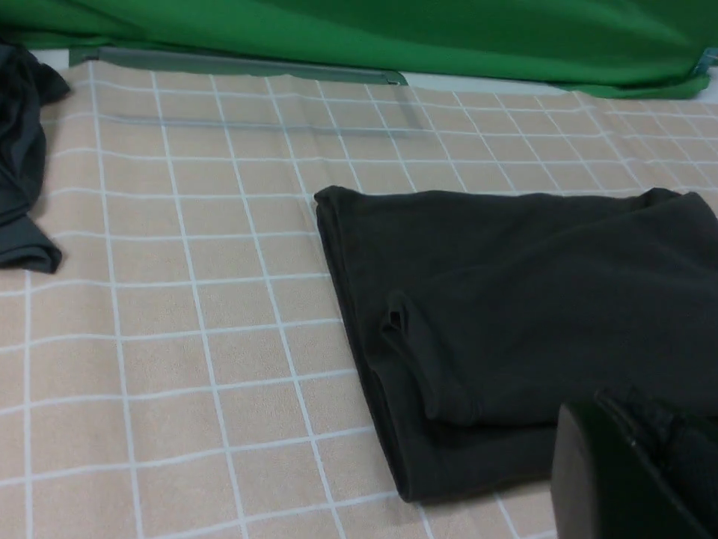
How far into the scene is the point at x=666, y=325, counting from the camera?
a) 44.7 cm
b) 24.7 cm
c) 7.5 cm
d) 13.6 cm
a)
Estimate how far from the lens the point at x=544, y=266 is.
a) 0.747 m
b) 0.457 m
b)
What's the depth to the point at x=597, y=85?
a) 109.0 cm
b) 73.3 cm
b)
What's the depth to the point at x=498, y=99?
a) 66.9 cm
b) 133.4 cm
a)
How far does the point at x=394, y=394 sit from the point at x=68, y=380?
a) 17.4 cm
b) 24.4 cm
a)
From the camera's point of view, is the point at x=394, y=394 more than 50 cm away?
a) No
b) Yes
a)
